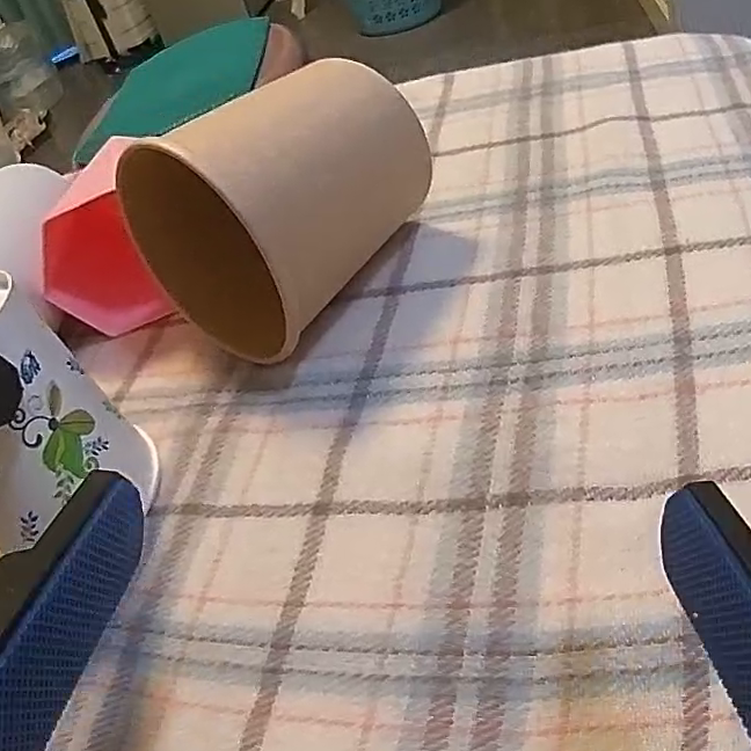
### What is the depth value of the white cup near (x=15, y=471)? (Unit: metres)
0.176 metres

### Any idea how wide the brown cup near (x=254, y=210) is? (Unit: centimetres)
7.3 centimetres

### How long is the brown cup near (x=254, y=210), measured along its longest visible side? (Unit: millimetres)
115 millimetres

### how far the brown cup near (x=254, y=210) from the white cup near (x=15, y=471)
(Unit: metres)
0.103 metres

